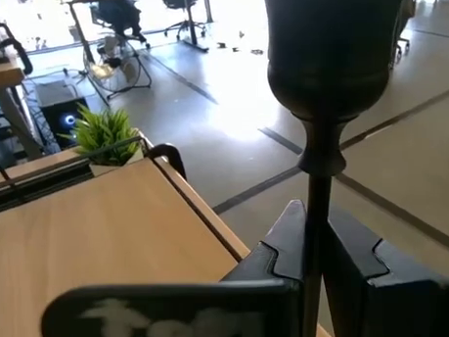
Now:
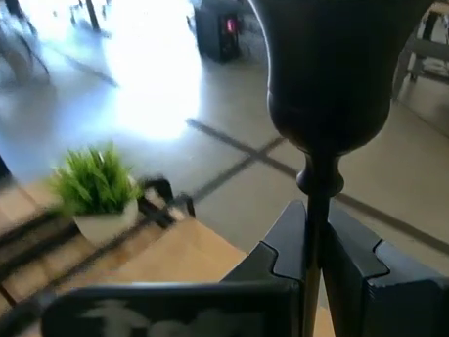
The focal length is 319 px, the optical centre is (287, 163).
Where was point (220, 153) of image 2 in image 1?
[282, 158]
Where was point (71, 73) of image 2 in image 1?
[170, 83]
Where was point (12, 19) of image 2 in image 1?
[134, 39]
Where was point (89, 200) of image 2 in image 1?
[96, 147]
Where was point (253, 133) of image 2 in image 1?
hidden
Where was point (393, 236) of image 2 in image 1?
[446, 257]
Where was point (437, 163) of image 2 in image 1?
out of view
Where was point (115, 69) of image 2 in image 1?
[207, 80]
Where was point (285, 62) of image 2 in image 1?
moved
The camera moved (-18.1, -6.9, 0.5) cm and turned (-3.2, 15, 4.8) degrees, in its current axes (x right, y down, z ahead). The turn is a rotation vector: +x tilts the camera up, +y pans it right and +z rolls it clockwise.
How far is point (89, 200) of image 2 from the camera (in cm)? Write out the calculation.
In image 1: (96, 147)
Lens distortion: small
Without the rotation = (96, 147) rotated by (3.2, -15, -4.8) degrees = (-45, 147)
Parallax in x = -45 - 89 = -134 px
Pixels from centre = -45 - 287 = -332 px
Depth = (focal length * move right - pixels from centre * move ahead) / parallax = (319 * (-18.1) - (-332) * 0.5) / (-134) = (-5773.9 - (-166)) / (-134) = -5607.9 / (-134) = 41.8 cm
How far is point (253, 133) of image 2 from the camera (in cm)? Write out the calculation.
In image 1: hidden, so can't triangulate
Depth: about 228.0 cm
